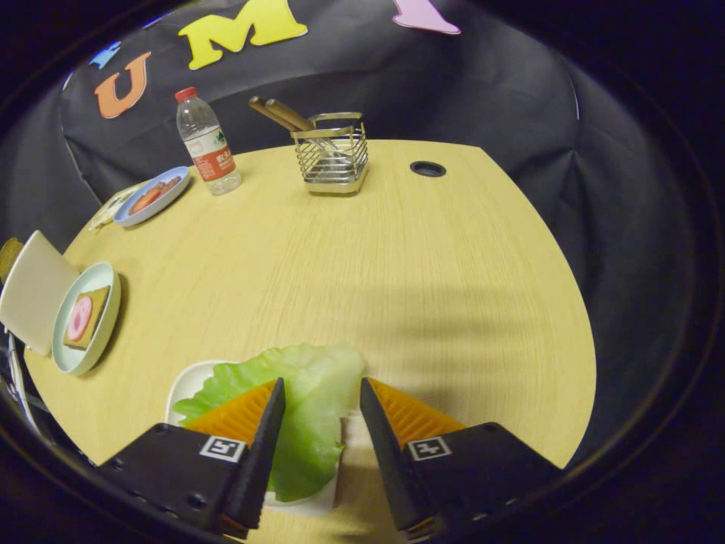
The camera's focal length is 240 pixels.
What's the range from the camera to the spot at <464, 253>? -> About 23.5 cm
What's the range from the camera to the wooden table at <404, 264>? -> About 22.7 cm
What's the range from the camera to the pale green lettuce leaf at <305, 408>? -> About 12.3 cm
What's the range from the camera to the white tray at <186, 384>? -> About 14.0 cm
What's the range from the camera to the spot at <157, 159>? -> About 51.7 cm
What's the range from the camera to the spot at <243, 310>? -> About 19.7 cm
